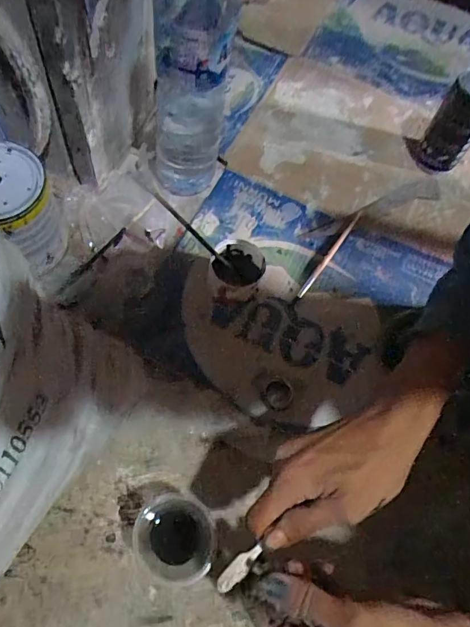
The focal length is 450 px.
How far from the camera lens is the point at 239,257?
55.9 centimetres

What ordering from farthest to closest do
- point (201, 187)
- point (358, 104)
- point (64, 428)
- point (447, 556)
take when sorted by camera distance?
1. point (358, 104)
2. point (201, 187)
3. point (447, 556)
4. point (64, 428)

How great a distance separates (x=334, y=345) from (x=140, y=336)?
0.237m

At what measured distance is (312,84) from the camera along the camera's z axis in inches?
31.62

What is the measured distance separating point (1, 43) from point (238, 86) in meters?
0.416

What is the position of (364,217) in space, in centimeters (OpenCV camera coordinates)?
(18.3, -13.7, 66.8)

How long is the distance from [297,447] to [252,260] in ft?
0.952

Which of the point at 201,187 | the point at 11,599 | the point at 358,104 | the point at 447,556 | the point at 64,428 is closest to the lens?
the point at 64,428

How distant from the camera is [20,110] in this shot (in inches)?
19.61

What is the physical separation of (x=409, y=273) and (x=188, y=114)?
35.7 cm

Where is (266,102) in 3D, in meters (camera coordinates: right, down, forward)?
(0.050, -0.349, 0.764)

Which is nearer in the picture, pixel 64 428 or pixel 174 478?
pixel 64 428

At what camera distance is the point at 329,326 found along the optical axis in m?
0.571

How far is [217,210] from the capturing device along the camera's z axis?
63.1cm

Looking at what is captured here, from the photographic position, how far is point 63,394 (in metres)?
0.334

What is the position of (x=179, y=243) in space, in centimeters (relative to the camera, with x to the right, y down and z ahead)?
(-7.6, -9.2, 59.4)

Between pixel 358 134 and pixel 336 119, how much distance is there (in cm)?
4.4

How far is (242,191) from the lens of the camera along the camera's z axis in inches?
25.76

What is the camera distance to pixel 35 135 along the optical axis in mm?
533

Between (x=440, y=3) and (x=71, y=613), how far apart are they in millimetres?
1209

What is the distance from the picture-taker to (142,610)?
42.1 centimetres

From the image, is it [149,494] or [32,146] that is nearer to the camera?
[149,494]

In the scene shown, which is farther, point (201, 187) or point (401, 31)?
point (401, 31)
